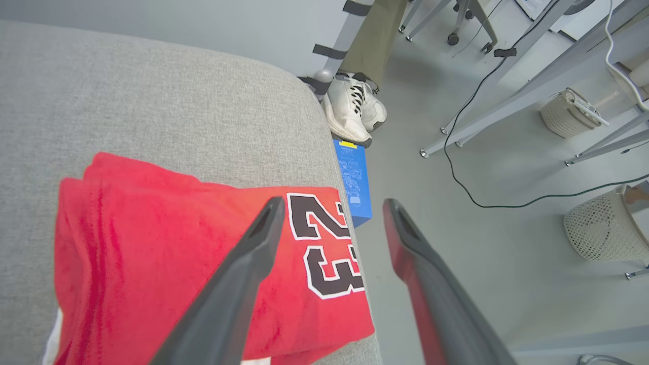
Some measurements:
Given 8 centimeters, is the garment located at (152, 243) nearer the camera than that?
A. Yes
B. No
B
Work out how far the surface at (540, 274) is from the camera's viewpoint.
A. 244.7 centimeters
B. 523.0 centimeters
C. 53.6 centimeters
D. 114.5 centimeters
D
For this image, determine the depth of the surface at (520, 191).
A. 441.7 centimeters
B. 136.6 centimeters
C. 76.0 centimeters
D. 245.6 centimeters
B
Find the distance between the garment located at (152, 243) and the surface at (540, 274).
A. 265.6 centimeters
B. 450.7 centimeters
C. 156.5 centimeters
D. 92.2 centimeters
C
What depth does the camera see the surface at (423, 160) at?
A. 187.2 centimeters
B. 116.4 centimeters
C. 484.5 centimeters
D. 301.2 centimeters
B
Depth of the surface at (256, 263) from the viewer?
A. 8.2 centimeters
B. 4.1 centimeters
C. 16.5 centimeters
A
